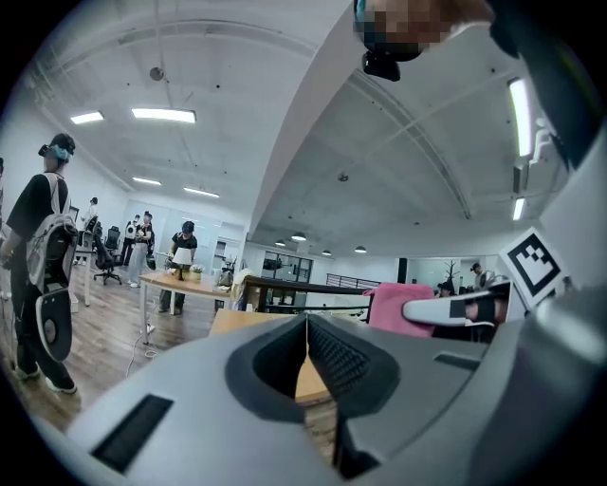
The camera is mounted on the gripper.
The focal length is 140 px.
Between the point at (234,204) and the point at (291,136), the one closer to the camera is the point at (291,136).
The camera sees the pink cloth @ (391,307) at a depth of 0.16 meters.
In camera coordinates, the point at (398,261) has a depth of 5.41 meters.
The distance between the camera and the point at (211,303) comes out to 2.84 meters.
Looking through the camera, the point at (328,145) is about 2.44 meters away.
